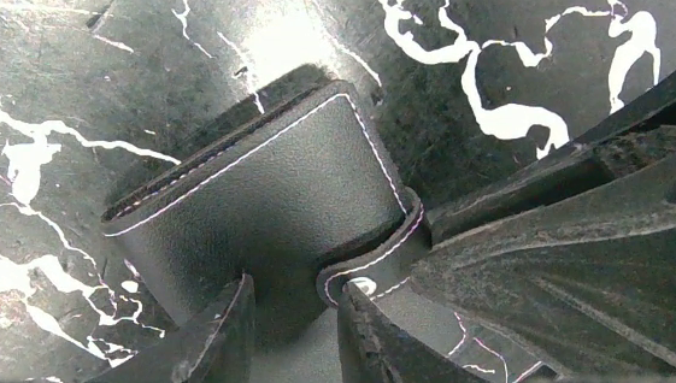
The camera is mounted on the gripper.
(1) what is distance between the spot at pixel <60, 37> and the spot at pixel <148, 287>
Measure in mm. Number only.
Solution: 68
(2) So how far away from us is the spot at pixel <652, 307> in this picture (mm)? Number only.
Solution: 104
(3) depth of the spot at pixel <60, 37>
Measure in mm. Number only.
Solution: 123
(4) How far back from the spot at pixel <540, 298> is the spot at pixel <334, 300> along the optical axis (mm)? Number only.
Solution: 35
(5) For this image, determine the depth of the spot at pixel <148, 287>. Measure in mm. Number only.
Solution: 142
(6) How far does the camera sit from the spot at pixel <18, 329> (mm)? Number only.
Solution: 145
(7) Does the spot at pixel <313, 139> fall at a range of less than 200 mm from the camera? Answer yes or no.
Solution: yes
(8) Calculate the distance from the spot at pixel <18, 329> to the spot at pixel <334, 300>. Measure in mm. Number only.
Solution: 95
